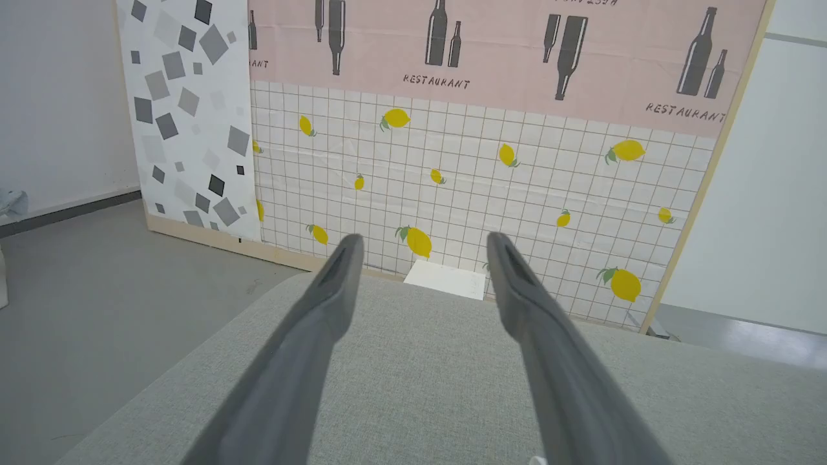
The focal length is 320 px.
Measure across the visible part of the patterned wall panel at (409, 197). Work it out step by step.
True size ≈ 126.2 cm
Edge pixels: (255, 177), (678, 234)
Size in the image = √((678 - 255)² + (234 - 177)²) = 427 px
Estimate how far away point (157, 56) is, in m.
1.015
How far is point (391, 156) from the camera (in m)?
0.933
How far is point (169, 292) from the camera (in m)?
1.015
